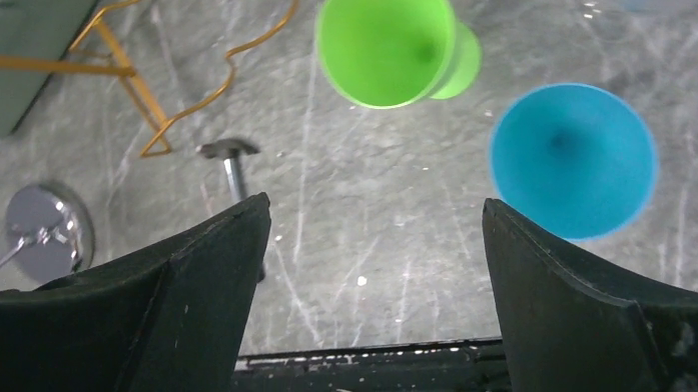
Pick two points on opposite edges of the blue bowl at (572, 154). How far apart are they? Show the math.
Physical size ≈ 8.4 cm
Edges: (506, 113), (644, 205)
Apparent size = √((644 - 506)² + (205 - 113)²) = 166 px
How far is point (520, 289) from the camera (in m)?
0.104
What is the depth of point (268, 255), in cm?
49.4
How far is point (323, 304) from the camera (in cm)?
47.8
